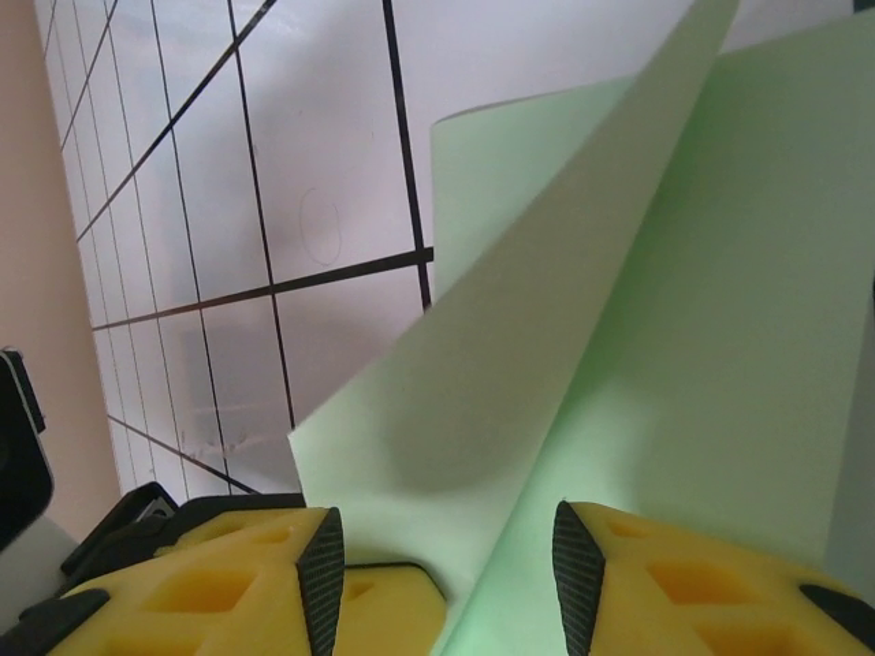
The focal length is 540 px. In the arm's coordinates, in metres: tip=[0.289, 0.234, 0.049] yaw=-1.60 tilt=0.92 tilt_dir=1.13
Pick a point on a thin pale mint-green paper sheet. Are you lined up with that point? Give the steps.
Thin pale mint-green paper sheet: at (703, 417)
Where the gripper would land if it went straight down: (526, 498)
Offset right in the picture ≈ 0.025 m
Offset up in the picture ≈ 0.018 m
Picture right, in the arm's axes = (cos(yaw), sin(yaw)) = (cos(-1.60), sin(-1.60)) = (-0.029, -1.000)
Picture up, in the arm's axes = (-sin(yaw), cos(yaw)) = (1.000, -0.029)
Move = offset right * picture right + offset up * picture up = 0.025 * (-0.029, -1.000) + 0.018 * (1.000, -0.029) = (0.017, -0.026) m
Goal = tip + move = (0.289, 0.234) + (0.017, -0.026) = (0.306, 0.208) m
Length of the move = sqrt(0.017^2 + (-0.026)^2) = 0.031 m
Lined up (within 0.02 m)? 0.031 >= 0.02, so no
